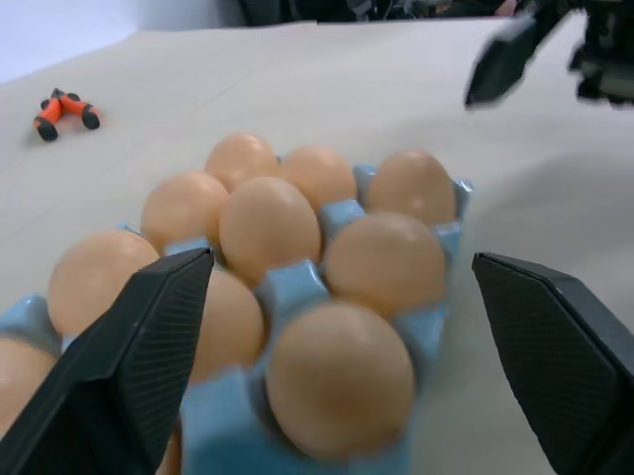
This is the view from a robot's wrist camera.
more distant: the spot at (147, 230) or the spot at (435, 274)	The spot at (147, 230)
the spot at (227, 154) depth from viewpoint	19.9 centimetres
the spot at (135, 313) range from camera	6.6 centimetres
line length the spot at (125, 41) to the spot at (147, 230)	72.7 centimetres
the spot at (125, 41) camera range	72.2 centimetres
